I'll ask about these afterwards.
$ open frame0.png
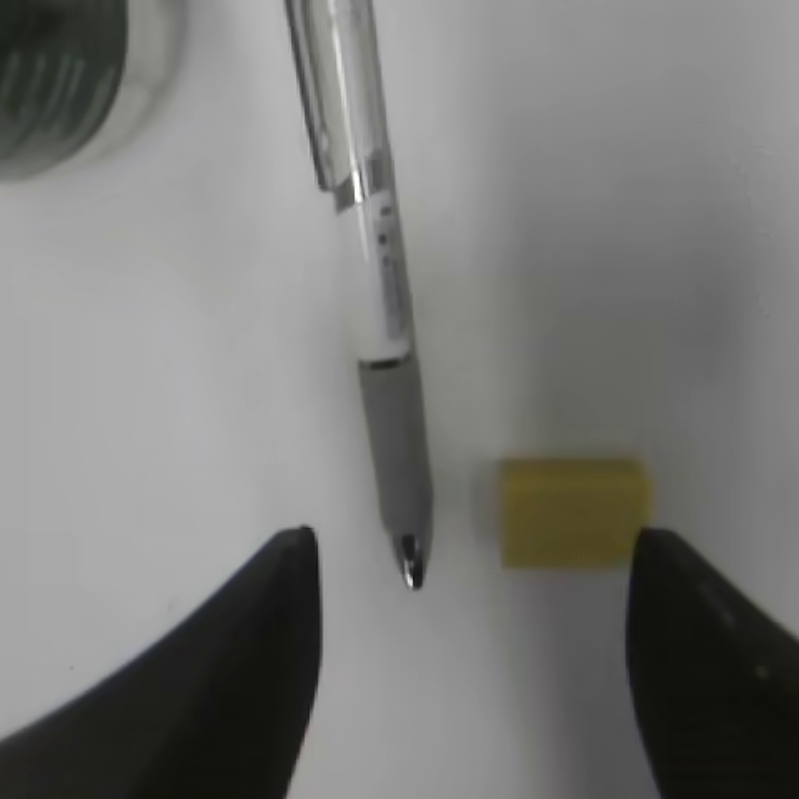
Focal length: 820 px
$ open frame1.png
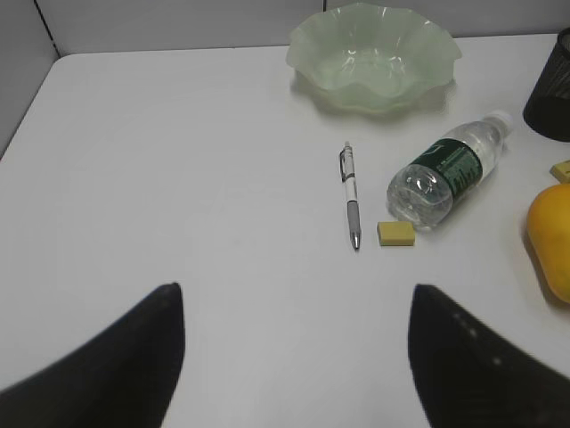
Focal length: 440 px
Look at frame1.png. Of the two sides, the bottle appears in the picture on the right.
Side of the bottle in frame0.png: left.
